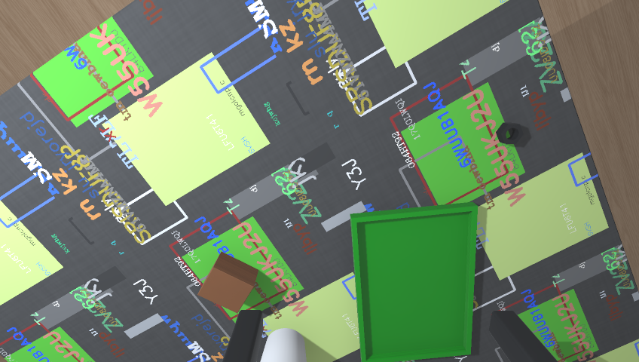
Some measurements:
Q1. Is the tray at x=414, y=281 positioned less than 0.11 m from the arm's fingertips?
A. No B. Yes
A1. A

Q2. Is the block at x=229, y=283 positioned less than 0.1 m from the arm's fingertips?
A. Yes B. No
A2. B

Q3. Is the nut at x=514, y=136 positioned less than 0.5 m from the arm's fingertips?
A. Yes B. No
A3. A

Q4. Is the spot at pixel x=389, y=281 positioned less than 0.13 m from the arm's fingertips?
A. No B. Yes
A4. A

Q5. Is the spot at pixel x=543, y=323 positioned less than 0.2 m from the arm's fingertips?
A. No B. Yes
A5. A

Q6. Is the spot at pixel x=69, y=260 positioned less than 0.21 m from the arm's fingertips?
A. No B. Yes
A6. A

